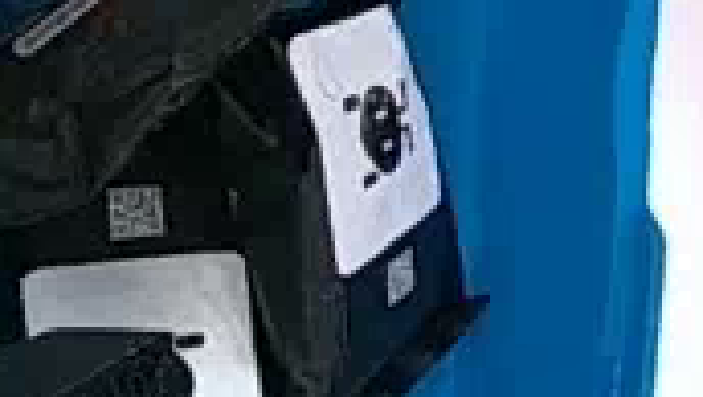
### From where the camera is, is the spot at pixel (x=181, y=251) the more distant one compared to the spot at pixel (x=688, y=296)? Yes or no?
no

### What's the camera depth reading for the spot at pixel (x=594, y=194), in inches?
10.6

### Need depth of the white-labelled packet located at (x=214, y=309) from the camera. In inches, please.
9.5

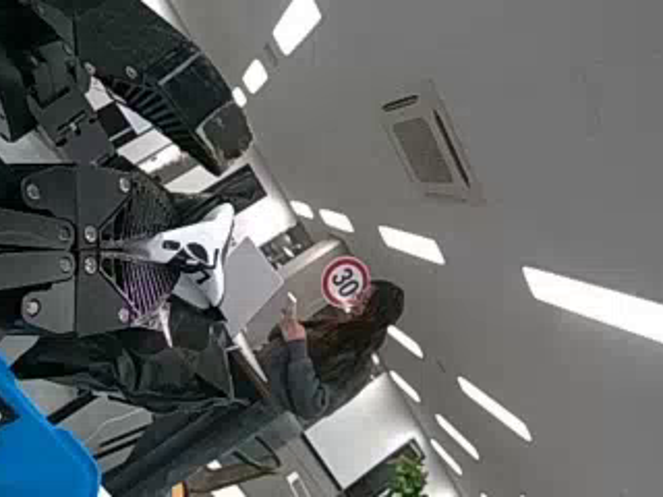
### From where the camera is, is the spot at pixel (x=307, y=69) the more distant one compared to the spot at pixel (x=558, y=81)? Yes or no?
yes

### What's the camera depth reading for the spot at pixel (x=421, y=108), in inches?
126.4

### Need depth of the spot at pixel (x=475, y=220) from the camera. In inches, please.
134.5

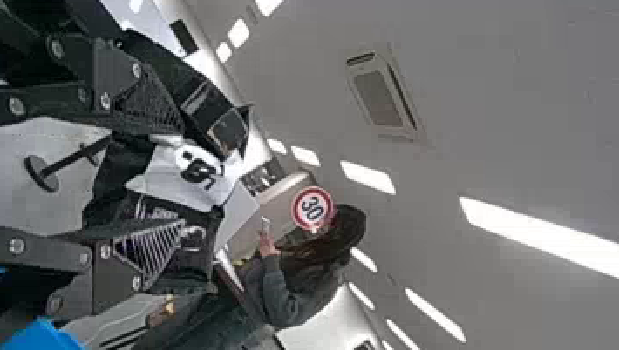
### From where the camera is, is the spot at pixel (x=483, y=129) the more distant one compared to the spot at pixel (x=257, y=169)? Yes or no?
no

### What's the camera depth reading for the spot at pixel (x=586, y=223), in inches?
87.8

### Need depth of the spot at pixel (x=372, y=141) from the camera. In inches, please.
160.6

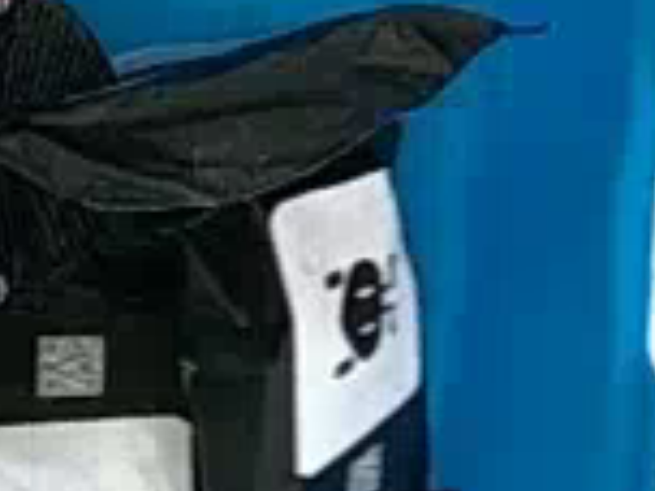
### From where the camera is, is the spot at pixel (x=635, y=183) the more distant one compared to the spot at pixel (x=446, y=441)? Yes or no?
no

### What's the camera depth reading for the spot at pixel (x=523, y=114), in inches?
11.0

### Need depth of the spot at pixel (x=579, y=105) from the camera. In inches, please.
10.3

